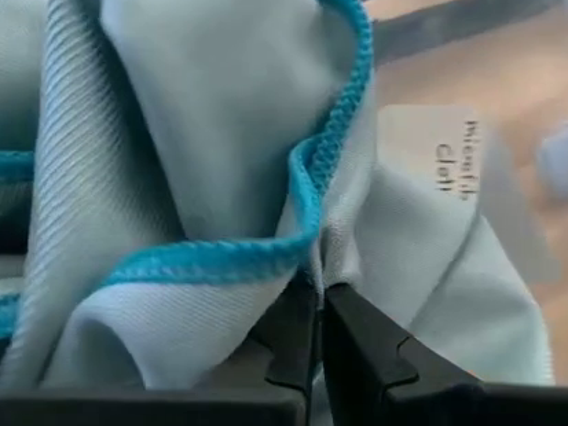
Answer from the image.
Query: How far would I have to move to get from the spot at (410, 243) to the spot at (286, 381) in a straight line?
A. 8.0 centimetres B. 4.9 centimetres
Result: A.
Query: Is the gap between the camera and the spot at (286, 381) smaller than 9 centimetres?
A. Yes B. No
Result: A.
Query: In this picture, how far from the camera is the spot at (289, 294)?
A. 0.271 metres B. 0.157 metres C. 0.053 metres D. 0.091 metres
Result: D.
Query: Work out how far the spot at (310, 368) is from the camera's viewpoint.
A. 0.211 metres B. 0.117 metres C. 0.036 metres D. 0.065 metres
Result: D.
